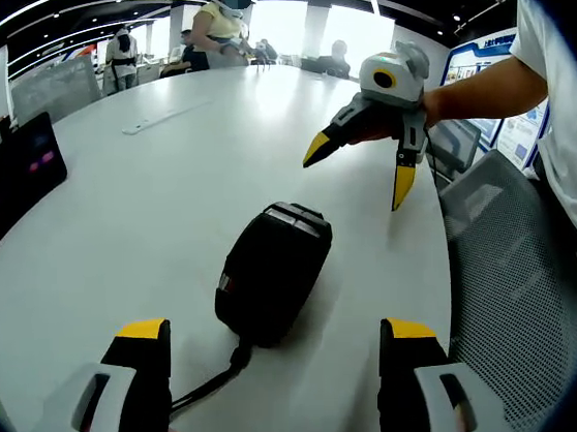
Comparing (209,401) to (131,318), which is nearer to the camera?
(209,401)

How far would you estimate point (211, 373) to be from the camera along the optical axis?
11.7cm

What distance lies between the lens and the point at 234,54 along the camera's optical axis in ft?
3.919

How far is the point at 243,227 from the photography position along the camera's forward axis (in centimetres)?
22.2

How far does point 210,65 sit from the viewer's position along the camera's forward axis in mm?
1174

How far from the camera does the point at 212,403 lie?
100mm

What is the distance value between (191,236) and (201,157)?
15.7 cm

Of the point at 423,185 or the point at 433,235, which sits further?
the point at 423,185

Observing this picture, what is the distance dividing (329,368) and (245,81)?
1.025 meters

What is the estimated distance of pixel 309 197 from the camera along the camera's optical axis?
10.89 inches

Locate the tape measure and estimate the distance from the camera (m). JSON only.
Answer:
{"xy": [273, 270], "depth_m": 0.101}

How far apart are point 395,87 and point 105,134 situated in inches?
21.84

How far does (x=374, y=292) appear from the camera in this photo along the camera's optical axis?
18.9 centimetres

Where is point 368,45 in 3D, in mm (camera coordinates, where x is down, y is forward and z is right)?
(-3901, 3638, 1856)

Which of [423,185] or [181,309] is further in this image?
[423,185]

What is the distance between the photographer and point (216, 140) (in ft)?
1.167

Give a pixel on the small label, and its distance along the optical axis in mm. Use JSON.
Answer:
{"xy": [224, 281], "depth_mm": 102}

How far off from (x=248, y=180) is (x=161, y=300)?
18.4cm

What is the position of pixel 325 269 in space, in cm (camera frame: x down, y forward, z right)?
(5.0, 20.1, 3.5)
